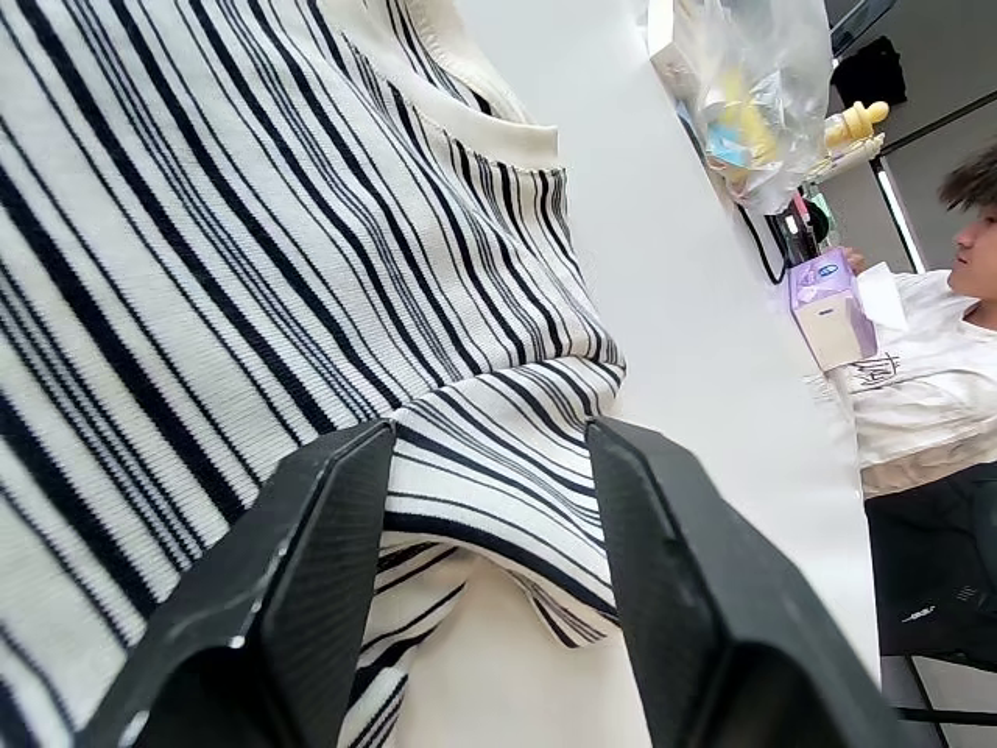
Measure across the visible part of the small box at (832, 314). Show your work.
Actual size ≈ 14.5 cm
Opposite edges: (811, 261), (850, 361)
Apparent size = sqrt((850 - 811)^2 + (361 - 261)^2) = 107 px
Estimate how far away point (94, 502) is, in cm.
7.4
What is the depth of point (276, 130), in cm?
12.2
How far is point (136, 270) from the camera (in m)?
0.088
